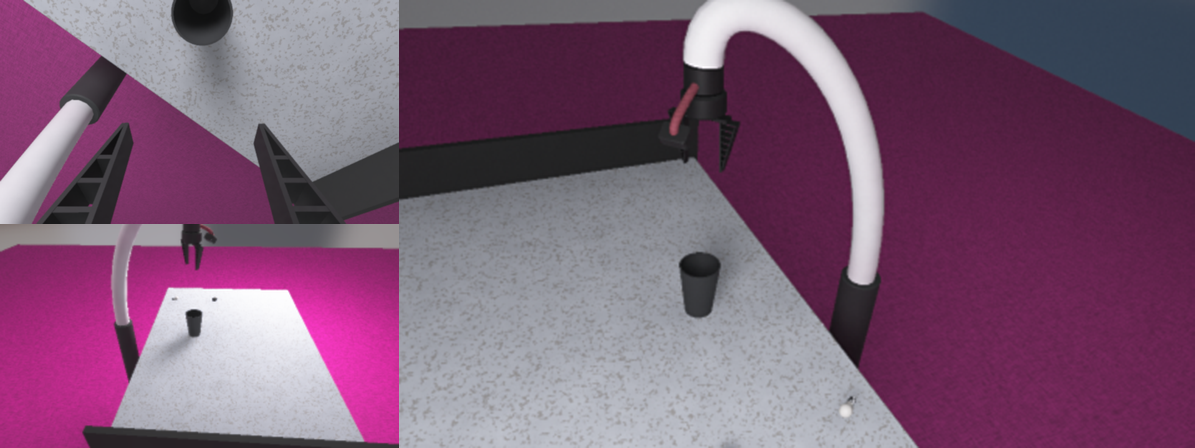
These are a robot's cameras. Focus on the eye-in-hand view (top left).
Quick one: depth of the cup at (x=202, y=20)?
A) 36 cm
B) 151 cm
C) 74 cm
A
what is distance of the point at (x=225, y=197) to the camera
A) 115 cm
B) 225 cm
B
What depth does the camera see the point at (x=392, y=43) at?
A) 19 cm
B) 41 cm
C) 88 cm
B
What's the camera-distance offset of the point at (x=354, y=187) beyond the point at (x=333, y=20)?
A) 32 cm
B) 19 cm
B
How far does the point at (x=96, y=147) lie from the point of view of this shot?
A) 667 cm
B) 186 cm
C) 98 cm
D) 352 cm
B
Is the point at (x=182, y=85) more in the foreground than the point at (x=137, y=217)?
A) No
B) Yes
B
